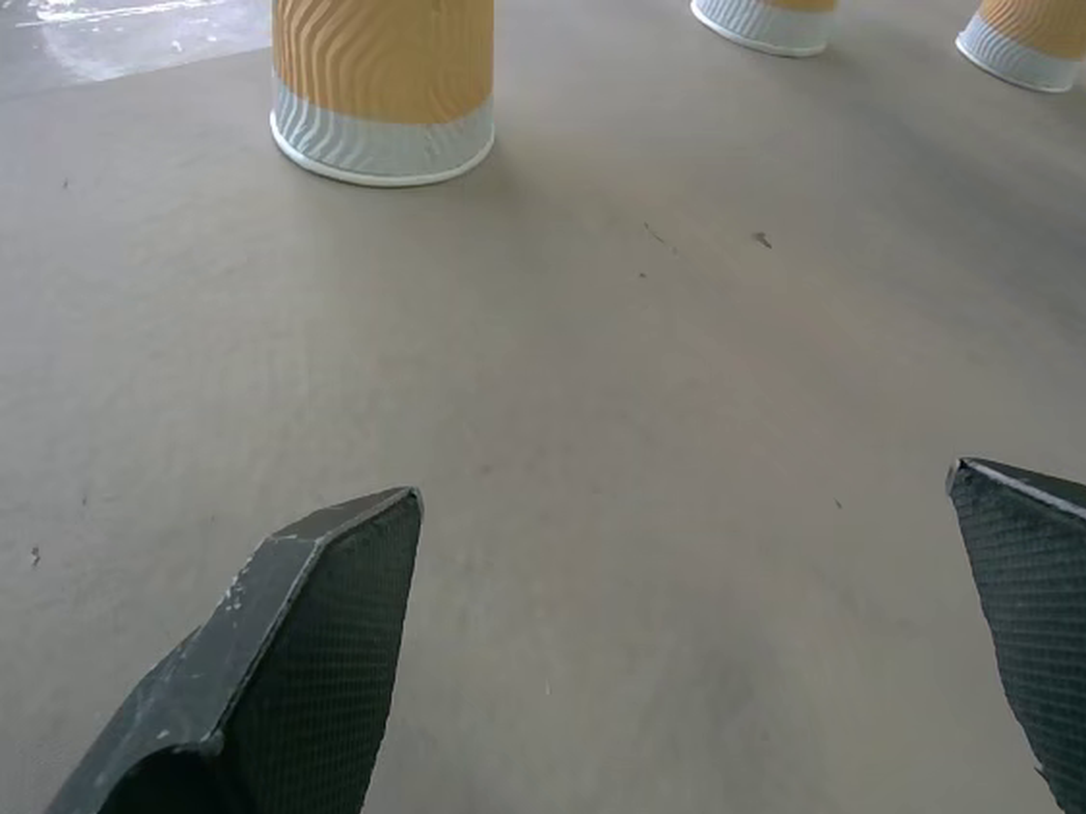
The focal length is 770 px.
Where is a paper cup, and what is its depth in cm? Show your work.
Position in the image: (382, 81)
Edge pixels: (274, 93), (490, 93)
Size in pixels = 490 − 274 = 216 px
True size ≈ 6.3 cm
Distance = focal length × true size ÷ size in pixels = 770 × 6.3 ÷ 216 = 22.5 cm
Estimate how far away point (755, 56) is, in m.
0.359
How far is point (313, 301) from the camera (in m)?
0.183
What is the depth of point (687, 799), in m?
0.125
